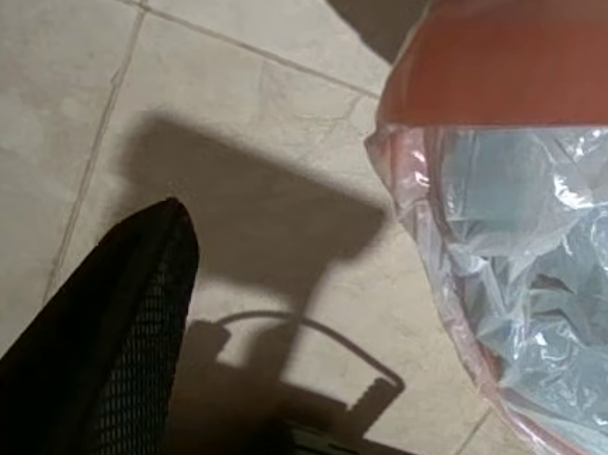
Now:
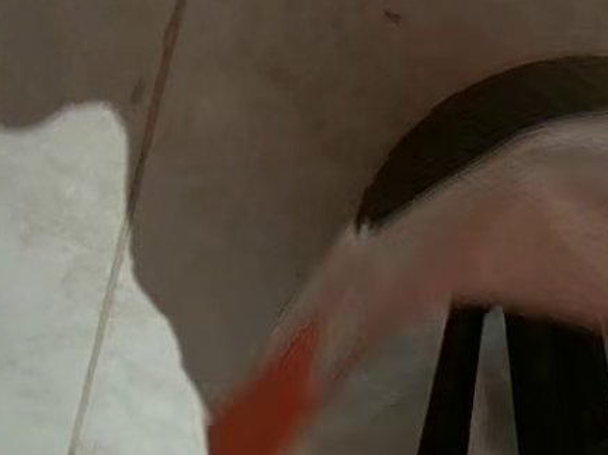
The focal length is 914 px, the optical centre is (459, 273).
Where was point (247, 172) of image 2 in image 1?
out of view
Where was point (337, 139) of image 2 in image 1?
out of view
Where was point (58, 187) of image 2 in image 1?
out of view
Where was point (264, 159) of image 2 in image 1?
out of view
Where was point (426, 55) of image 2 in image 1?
out of view
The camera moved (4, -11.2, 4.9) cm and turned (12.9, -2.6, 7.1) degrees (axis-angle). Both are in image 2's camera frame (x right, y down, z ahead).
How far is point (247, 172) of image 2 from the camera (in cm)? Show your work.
Match in image 1: out of view, so can't triangulate
Depth by eye ≈ 36.8 cm
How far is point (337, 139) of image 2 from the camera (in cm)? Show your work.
Match in image 1: out of view, so can't triangulate
Depth by eye ≈ 36.9 cm
